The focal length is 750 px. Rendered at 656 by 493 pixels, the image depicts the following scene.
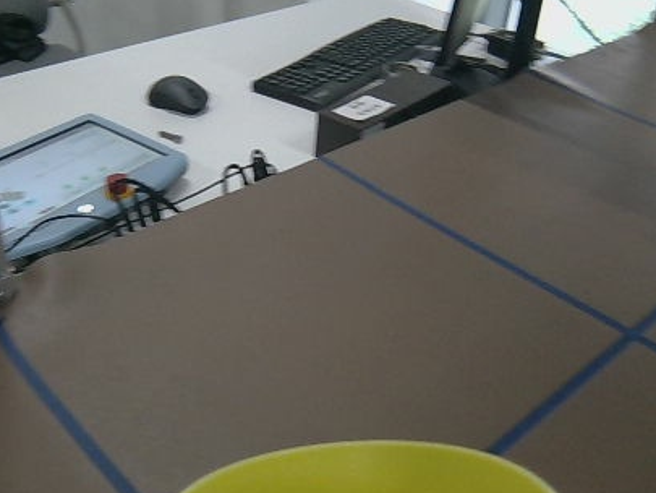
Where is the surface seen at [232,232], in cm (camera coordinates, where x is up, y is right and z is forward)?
(1.3, -9.4, 73.4)

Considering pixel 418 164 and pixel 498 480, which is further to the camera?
pixel 418 164

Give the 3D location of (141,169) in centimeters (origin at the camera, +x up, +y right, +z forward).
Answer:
(9.6, -23.3, 93.7)

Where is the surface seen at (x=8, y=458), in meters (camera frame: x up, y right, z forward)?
(-0.143, -0.216, 0.500)

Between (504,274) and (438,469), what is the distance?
21.95 inches

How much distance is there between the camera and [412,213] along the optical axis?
778 millimetres

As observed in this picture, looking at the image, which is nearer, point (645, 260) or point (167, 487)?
point (167, 487)

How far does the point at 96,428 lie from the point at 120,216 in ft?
1.200

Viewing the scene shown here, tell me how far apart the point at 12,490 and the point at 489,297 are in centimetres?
41.2

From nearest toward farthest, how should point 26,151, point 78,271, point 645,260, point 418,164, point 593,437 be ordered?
point 593,437, point 78,271, point 645,260, point 418,164, point 26,151

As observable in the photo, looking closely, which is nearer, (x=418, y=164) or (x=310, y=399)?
(x=310, y=399)

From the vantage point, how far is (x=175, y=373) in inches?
22.57

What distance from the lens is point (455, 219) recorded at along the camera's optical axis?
77.3 cm

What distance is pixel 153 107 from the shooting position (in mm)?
1143

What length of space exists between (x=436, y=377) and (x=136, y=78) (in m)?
0.849

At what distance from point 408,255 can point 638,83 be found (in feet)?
1.877

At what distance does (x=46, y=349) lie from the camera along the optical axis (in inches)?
23.13

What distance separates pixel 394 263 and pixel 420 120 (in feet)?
1.022

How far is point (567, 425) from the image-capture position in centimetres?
55.0

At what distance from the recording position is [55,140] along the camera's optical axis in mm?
992

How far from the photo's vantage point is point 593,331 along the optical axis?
639mm

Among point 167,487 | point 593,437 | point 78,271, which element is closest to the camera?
point 167,487

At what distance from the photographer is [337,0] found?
161.5cm
